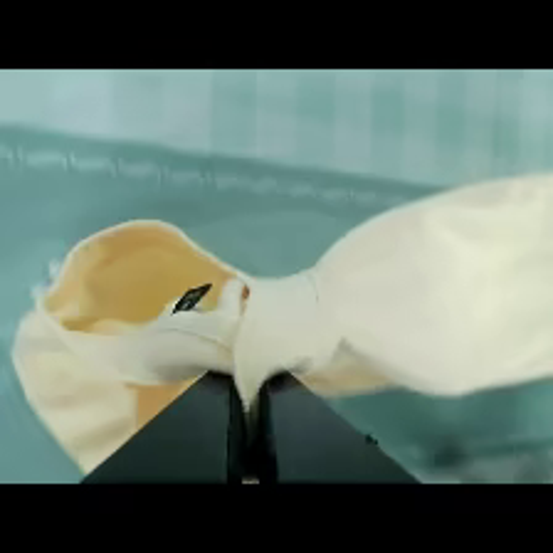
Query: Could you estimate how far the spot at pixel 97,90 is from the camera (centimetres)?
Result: 41.3 centimetres
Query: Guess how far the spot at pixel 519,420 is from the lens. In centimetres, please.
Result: 62.4 centimetres
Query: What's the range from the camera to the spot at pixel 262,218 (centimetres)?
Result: 47.8 centimetres
